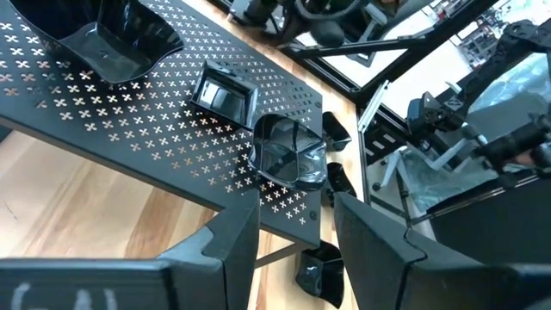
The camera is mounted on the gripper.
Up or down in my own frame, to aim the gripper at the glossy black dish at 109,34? Shift up.
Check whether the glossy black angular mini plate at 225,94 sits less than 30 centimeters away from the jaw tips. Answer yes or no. yes
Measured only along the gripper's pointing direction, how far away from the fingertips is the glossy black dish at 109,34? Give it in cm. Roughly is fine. Around 17 centimeters to go.
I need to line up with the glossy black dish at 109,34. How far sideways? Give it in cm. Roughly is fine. I'd say 16 centimeters to the left.
